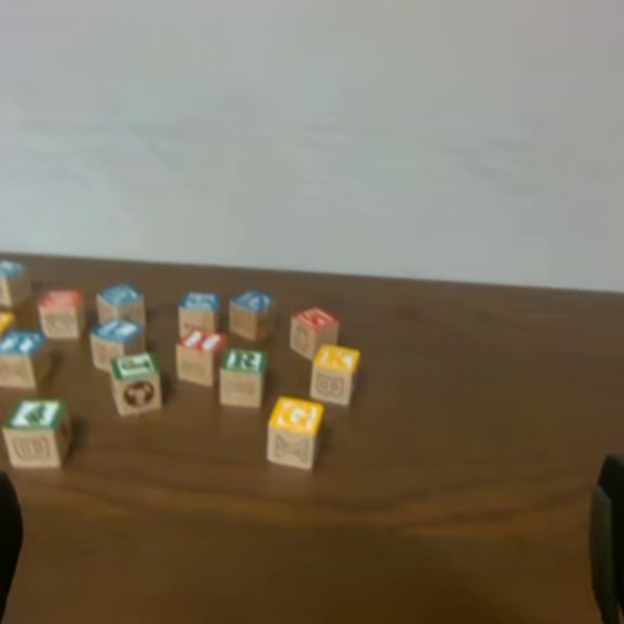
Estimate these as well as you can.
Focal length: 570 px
Question: How much is the width of the yellow-faced cube seen at (297, 415)? Use a full sentence.
Answer: For the yellow-faced cube seen at (297, 415), the width is 3.0 cm.

